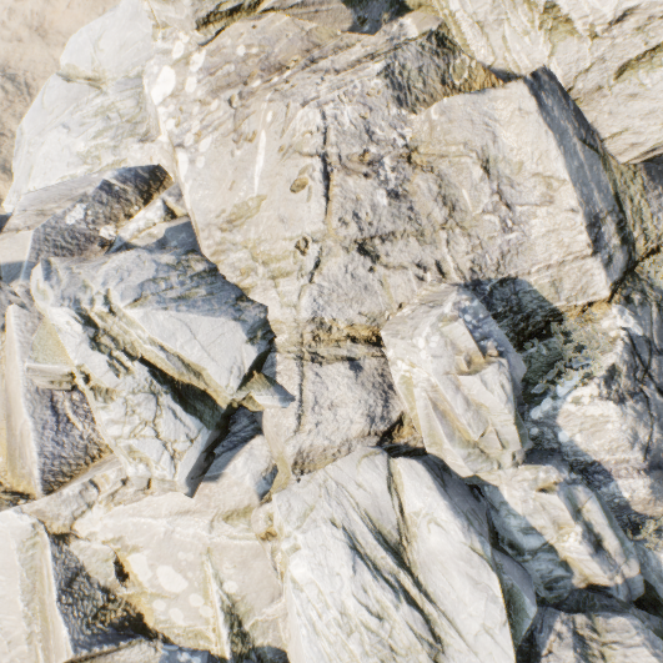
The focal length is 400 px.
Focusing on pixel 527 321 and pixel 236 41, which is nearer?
pixel 527 321

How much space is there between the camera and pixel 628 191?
10.2 meters

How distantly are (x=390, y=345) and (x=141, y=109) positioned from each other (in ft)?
43.8

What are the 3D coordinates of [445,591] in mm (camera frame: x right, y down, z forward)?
(2355, 5402, 8044)

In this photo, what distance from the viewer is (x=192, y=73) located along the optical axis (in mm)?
11249

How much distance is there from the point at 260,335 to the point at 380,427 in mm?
3575

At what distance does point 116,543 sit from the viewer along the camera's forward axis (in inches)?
372

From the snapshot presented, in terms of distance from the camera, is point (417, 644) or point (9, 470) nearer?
point (417, 644)

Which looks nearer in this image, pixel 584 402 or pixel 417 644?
pixel 417 644

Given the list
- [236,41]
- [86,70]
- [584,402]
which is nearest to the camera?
[584,402]

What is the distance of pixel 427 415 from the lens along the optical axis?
8821mm

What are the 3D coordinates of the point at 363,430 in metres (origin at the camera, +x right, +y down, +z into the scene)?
(0.76, 2.34, 9.27)

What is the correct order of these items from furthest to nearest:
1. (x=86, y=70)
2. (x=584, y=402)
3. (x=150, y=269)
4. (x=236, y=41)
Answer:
1. (x=86, y=70)
2. (x=236, y=41)
3. (x=150, y=269)
4. (x=584, y=402)

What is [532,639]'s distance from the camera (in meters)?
8.27

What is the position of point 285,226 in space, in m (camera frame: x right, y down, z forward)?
(-1.13, -2.51, 9.81)

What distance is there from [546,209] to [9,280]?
1367 cm

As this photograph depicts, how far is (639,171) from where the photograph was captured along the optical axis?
10.3 m

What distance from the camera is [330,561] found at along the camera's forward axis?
27.6 ft

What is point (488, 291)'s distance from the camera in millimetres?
9736

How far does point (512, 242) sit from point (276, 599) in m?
10.3

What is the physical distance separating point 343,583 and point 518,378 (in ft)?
18.8

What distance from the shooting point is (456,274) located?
970cm

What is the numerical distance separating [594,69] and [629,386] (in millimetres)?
7163
